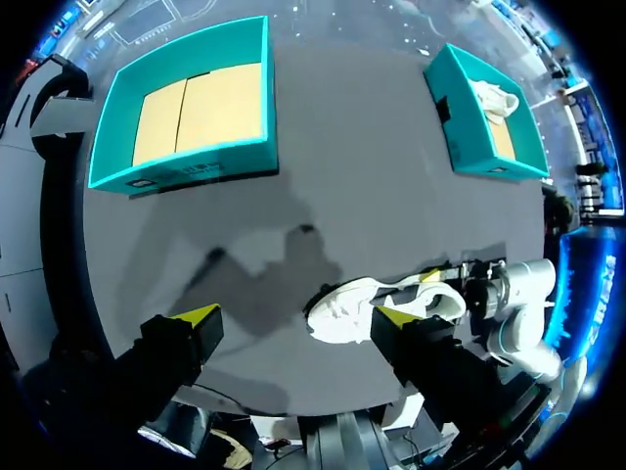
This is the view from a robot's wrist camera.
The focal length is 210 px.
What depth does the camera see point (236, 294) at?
37.8 centimetres.
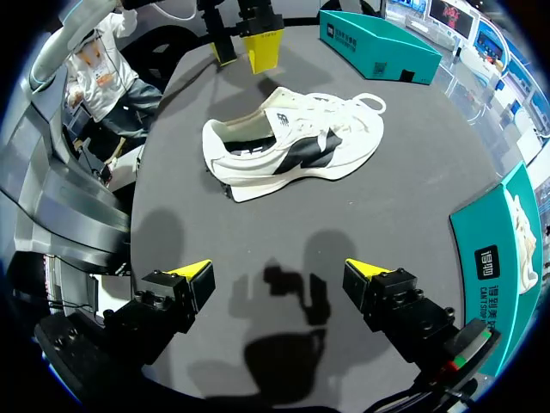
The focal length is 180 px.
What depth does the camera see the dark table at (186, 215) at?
28.5 centimetres.
